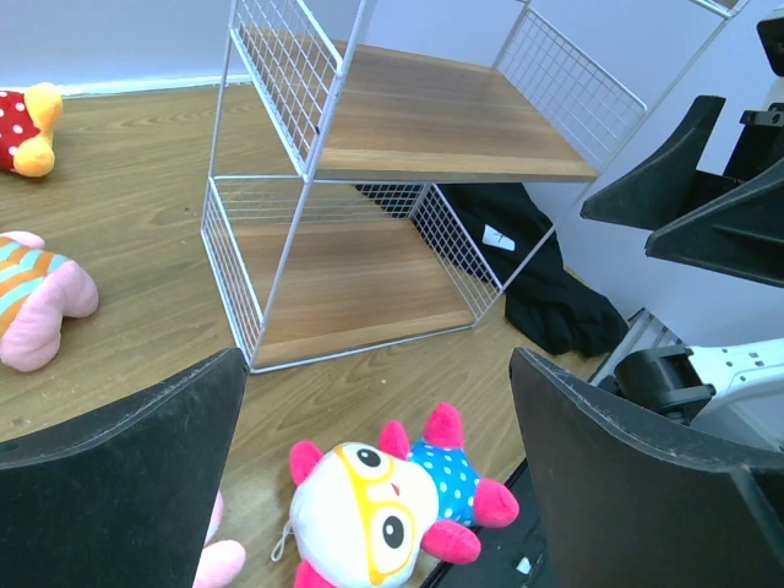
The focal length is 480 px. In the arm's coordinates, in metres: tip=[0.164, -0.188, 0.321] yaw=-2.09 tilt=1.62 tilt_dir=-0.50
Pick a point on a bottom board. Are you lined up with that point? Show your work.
Bottom board: pixel (363, 284)
Spot straight below the gripper: (237, 582)
Offset right in the image ≈ 0.079 m
Offset up in the image ≈ 0.326 m
Image right, in the arm's axes = (cos(yaw), sin(yaw)) = (cos(-2.09), sin(-2.09)) = (-0.496, -0.868)
Image up, in the arm's axes = (-sin(yaw), cos(yaw)) = (0.868, -0.496)
Move = offset right * image right + offset up * image up = 0.079 * (-0.496, -0.868) + 0.326 * (0.868, -0.496) = (0.244, -0.230) m
Target = tip + move = (0.164, -0.188) + (0.244, -0.230) = (0.408, -0.418) m
Distance to move = sqrt(0.244^2 + (-0.230)^2) = 0.335 m
Lined up (within 0.02 m)? 0.335 >= 0.02, so no
